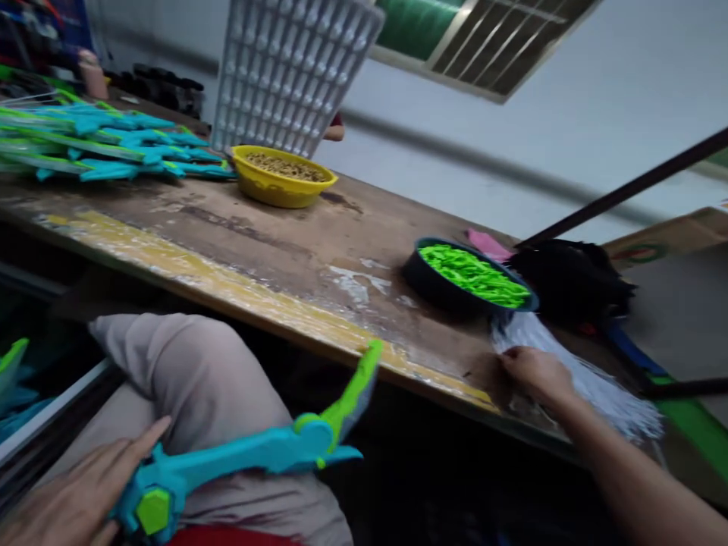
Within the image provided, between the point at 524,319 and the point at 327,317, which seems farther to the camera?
the point at 524,319

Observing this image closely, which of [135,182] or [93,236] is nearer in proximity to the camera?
[93,236]

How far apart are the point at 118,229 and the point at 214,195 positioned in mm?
289

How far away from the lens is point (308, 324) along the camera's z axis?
37.2cm

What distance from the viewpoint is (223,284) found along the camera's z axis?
34.1 centimetres

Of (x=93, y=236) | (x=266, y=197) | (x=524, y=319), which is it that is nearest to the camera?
(x=93, y=236)

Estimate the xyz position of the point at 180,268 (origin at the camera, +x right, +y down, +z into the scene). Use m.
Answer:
(-0.298, -0.009, 0.323)

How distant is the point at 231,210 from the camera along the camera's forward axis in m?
0.526

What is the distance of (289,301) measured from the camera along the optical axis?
38.9 cm

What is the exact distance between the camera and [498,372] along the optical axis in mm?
520

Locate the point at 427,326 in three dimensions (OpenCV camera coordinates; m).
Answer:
(0.118, 0.142, 0.533)

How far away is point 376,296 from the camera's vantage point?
1.723 ft

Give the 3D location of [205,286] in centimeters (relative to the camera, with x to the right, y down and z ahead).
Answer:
(-24.4, 2.9, 31.9)

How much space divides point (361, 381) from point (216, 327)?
0.234 m

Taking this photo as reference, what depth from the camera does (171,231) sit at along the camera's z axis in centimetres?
37.1

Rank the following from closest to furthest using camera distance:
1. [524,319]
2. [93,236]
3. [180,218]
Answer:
1. [93,236]
2. [180,218]
3. [524,319]

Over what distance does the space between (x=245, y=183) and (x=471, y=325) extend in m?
0.716

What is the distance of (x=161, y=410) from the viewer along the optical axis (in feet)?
0.784

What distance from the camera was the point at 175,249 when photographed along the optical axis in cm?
34.4

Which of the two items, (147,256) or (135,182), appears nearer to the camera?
(147,256)

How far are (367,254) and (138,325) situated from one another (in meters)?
0.541

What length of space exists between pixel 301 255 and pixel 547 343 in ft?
1.872

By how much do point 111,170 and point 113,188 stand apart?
2.38 inches
